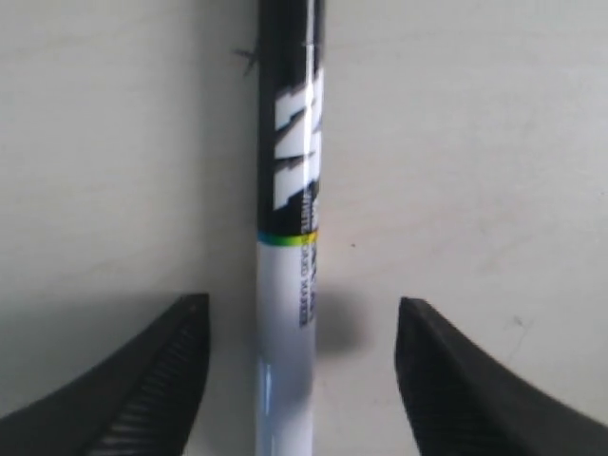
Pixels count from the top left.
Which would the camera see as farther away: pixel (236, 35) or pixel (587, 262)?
Pixel (587, 262).

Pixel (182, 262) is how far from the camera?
116 mm.

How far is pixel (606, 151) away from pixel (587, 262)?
31 mm.

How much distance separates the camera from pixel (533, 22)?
113 mm.

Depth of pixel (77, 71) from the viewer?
103 mm.

